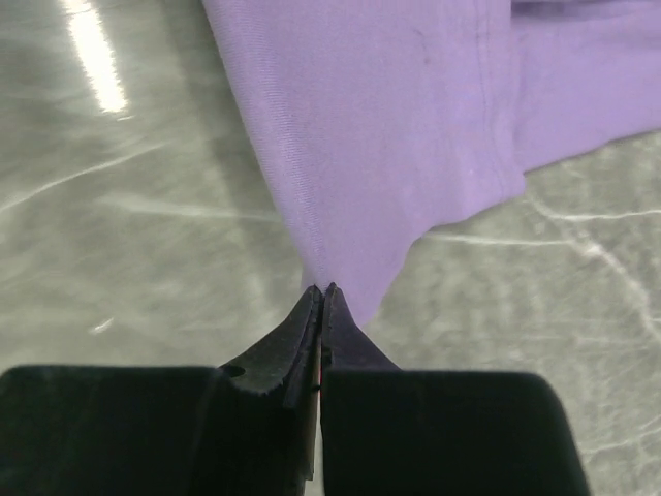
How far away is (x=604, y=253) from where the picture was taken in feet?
1.066

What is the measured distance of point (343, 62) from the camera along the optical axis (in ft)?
0.759

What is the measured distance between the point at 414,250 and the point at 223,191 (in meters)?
0.136

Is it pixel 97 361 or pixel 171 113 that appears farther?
pixel 97 361

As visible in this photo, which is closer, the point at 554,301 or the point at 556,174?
the point at 556,174

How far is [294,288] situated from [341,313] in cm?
16.5

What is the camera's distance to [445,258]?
296 mm

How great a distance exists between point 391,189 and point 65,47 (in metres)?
0.199

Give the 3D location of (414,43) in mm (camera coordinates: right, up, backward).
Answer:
(46, 123, -246)

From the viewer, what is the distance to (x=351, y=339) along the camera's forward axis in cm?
9.5

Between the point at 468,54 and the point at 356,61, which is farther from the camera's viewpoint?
the point at 468,54

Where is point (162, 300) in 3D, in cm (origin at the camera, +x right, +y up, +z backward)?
(-11.3, -3.5, -26.0)

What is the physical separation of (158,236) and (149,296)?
0.040 m

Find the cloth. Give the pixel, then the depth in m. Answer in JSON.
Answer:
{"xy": [392, 114], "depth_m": 0.251}

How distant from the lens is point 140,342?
10.37 inches

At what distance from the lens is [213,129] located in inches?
9.53

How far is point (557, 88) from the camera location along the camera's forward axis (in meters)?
0.277

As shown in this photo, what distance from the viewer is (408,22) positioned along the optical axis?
242 mm
